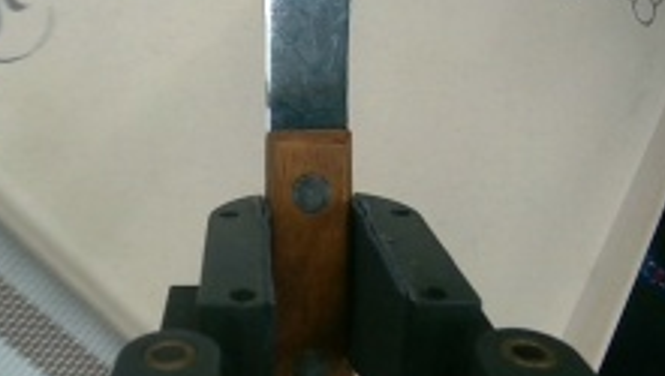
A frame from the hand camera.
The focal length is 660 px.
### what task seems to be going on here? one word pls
Grasping

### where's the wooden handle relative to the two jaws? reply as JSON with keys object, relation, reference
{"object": "wooden handle", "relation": "between", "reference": "two jaws"}

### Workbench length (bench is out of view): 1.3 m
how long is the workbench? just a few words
1.3 m long

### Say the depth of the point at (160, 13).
about 8.0 in

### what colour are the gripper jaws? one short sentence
The gripper jaws are black.

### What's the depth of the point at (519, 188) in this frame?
about 10.2 in

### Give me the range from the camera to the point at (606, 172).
about 11.4 in

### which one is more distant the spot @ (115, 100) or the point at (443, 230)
the point at (443, 230)

